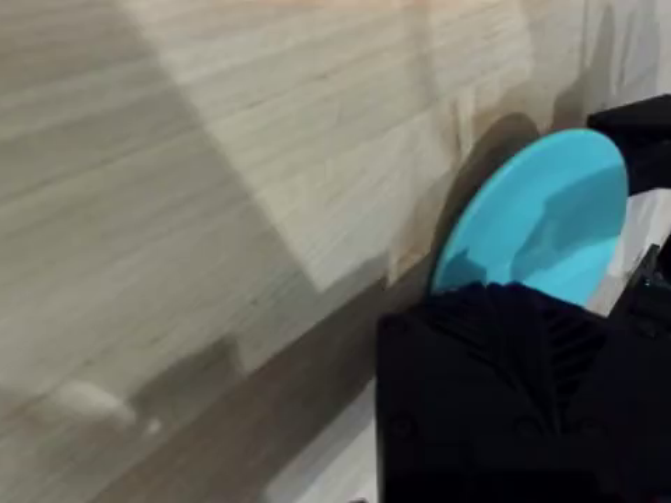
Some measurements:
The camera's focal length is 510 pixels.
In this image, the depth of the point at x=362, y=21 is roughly 122 mm.
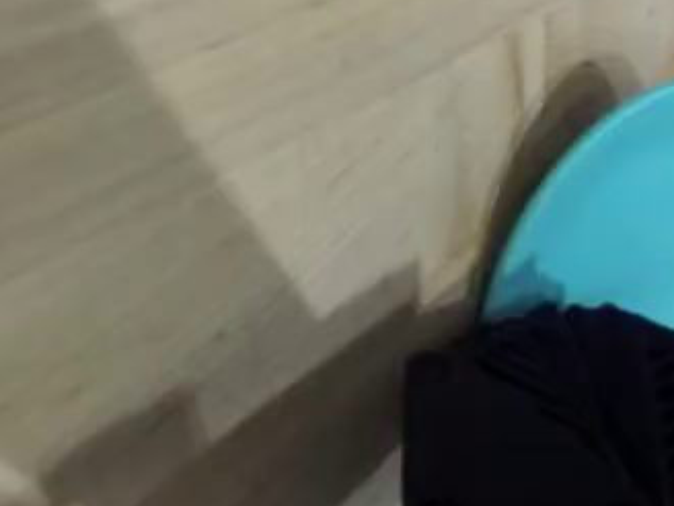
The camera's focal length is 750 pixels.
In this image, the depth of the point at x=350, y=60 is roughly 127 mm.
